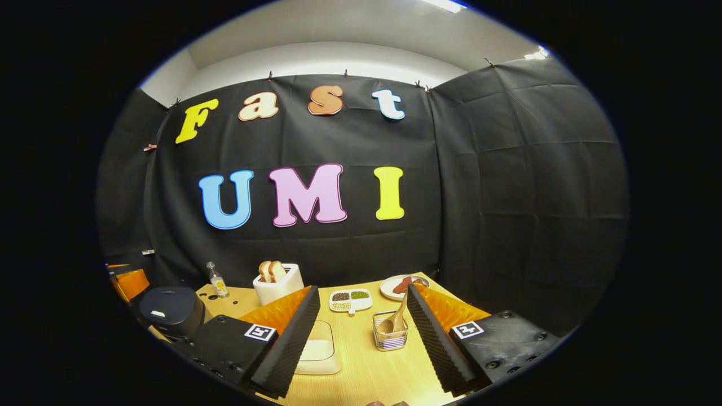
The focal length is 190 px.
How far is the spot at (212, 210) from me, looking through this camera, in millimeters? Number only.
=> 721
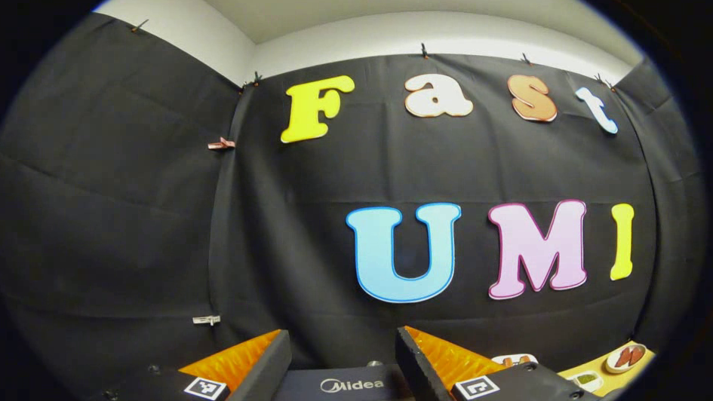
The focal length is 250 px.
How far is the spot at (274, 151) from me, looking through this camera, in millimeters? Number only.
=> 900
